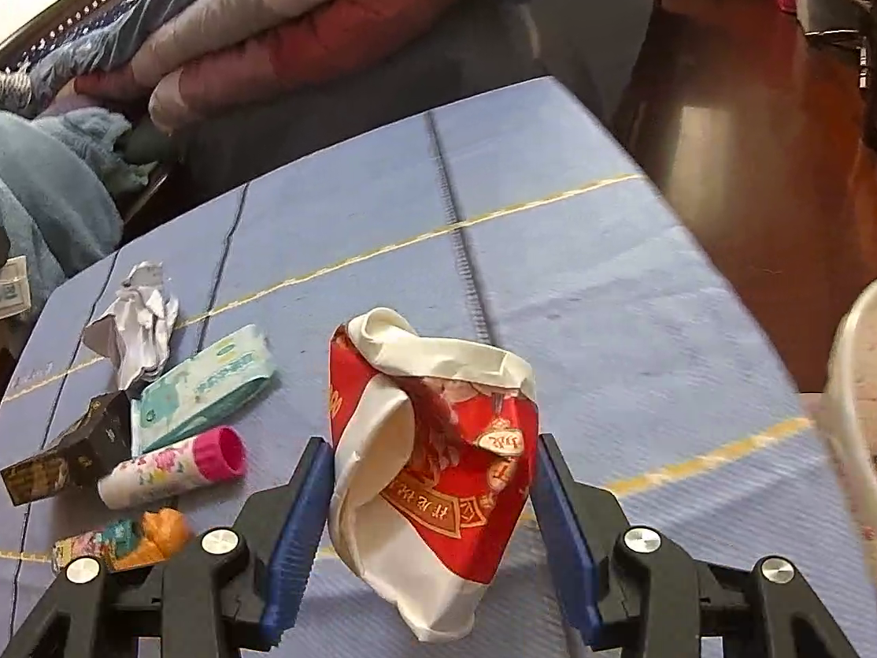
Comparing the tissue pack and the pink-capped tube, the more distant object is the tissue pack.
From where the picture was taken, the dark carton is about 19cm away.
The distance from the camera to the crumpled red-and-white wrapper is 10cm.
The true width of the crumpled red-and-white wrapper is 4cm.
